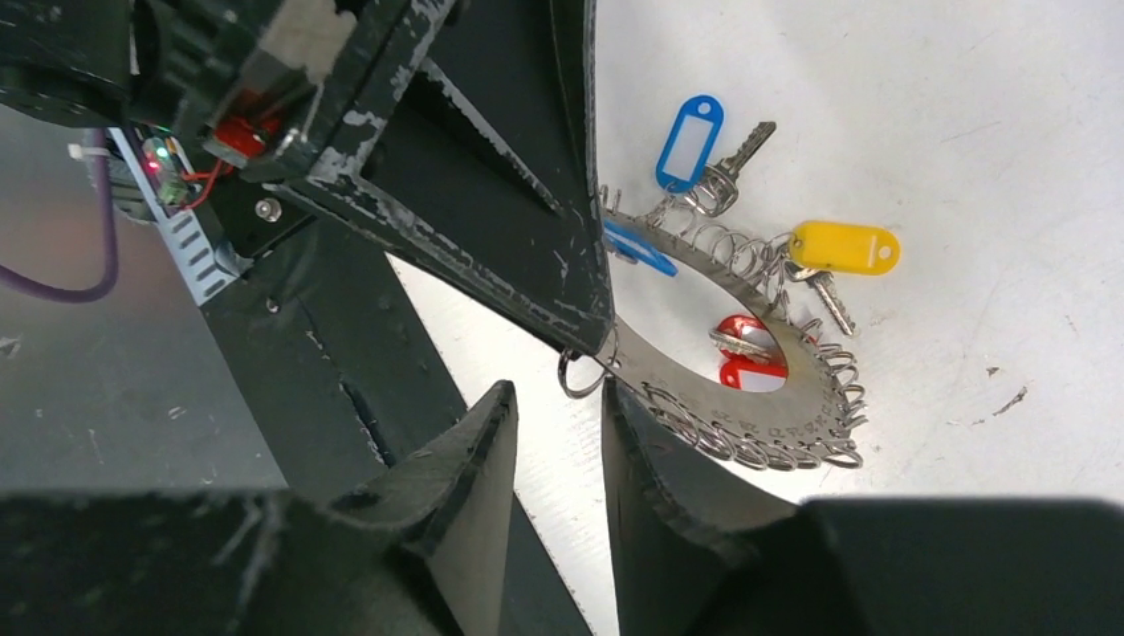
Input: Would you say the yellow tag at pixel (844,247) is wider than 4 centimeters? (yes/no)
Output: no
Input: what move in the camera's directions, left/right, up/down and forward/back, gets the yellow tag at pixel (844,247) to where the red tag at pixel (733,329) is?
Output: left 5 centimeters, down 4 centimeters, forward 2 centimeters
